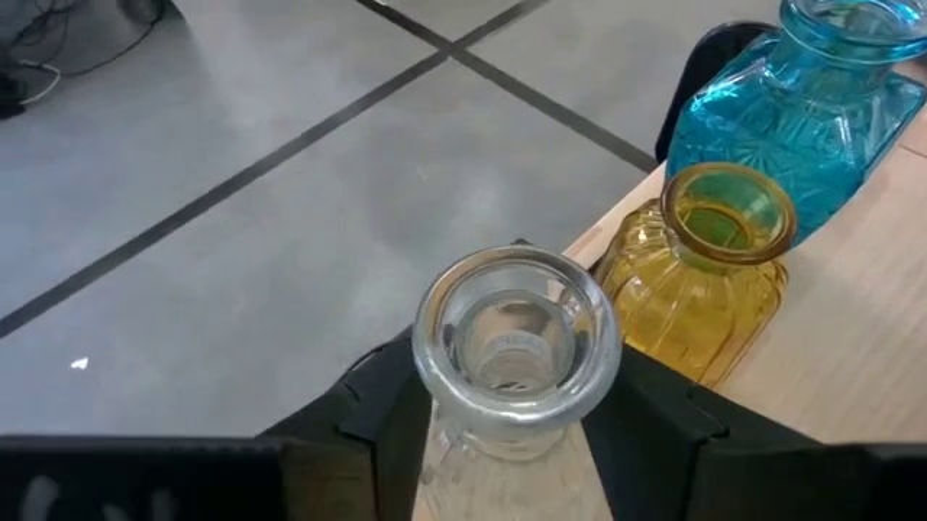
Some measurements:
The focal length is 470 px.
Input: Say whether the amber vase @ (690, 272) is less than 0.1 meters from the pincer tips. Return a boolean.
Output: True
